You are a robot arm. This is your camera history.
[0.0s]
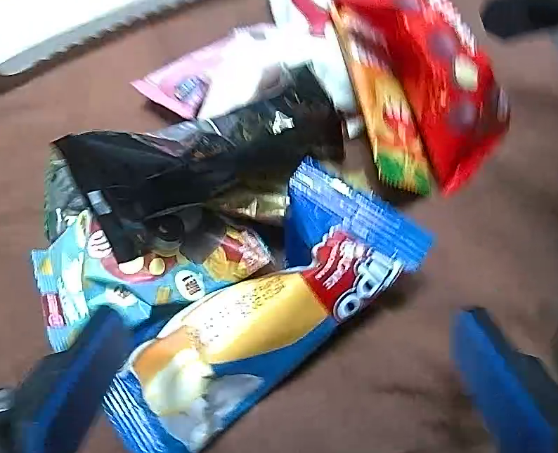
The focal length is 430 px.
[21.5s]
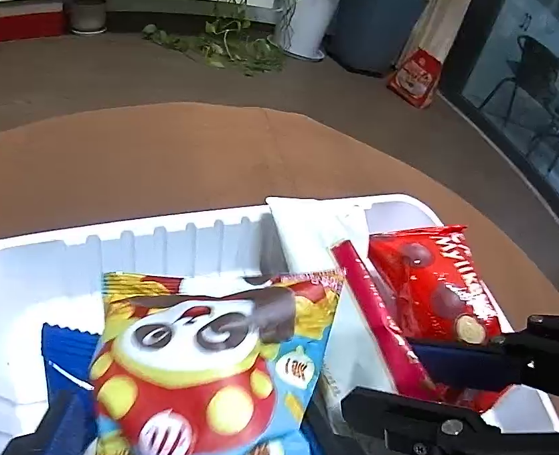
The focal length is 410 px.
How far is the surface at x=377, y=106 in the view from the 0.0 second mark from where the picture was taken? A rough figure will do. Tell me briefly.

I'd say 21 cm.

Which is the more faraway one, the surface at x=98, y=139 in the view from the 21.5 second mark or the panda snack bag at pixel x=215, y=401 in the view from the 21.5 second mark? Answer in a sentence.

I think the surface at x=98, y=139 in the view from the 21.5 second mark.

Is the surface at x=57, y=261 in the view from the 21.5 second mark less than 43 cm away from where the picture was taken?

yes

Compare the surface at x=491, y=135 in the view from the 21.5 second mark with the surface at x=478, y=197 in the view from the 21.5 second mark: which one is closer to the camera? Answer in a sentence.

The surface at x=478, y=197 in the view from the 21.5 second mark is the nearer one.

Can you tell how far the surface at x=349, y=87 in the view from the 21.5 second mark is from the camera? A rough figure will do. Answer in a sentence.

The camera is 184 cm from the surface at x=349, y=87 in the view from the 21.5 second mark.

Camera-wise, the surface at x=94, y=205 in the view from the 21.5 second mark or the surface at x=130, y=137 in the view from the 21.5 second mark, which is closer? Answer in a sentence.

The surface at x=94, y=205 in the view from the 21.5 second mark is nearer the lens.

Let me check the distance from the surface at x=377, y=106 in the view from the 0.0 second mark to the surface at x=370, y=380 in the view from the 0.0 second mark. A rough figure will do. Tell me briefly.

It comes to 13 cm.

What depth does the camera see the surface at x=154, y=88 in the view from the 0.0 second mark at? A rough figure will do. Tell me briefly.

I'd estimate 27 cm.

